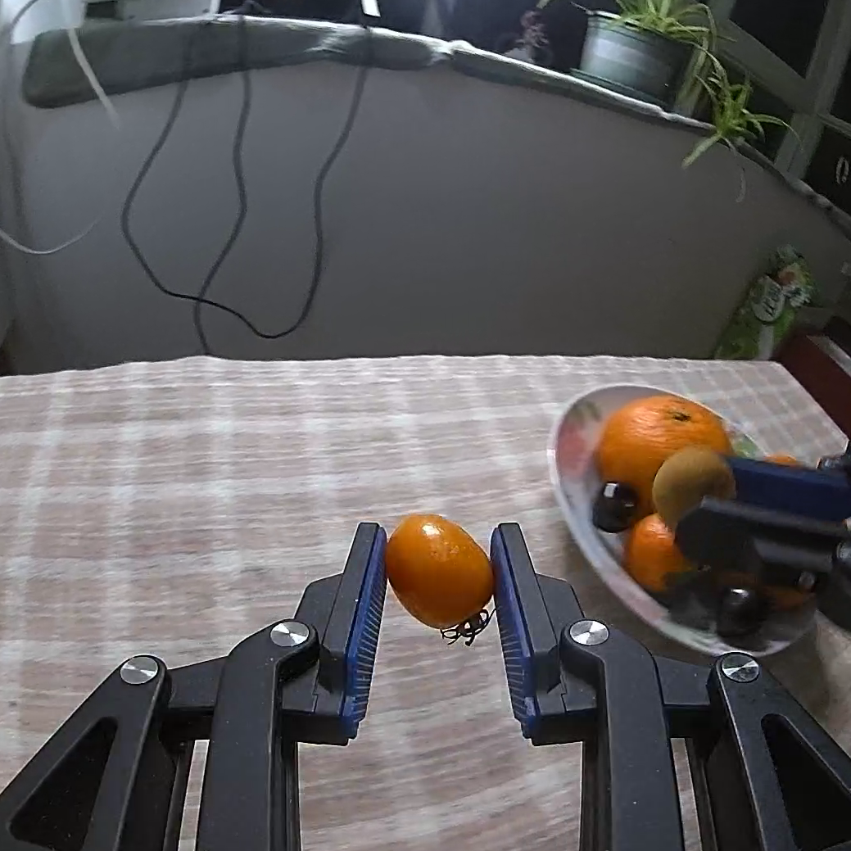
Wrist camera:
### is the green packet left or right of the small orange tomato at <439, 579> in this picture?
Right

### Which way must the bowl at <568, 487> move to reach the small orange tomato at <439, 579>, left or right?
Left

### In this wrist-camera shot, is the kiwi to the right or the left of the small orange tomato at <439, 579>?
Right

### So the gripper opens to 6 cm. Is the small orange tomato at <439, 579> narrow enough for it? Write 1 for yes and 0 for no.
1

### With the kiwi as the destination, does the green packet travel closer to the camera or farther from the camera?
Closer

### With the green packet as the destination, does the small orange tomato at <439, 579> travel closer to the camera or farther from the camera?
Farther

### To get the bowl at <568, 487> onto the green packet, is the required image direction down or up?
Up

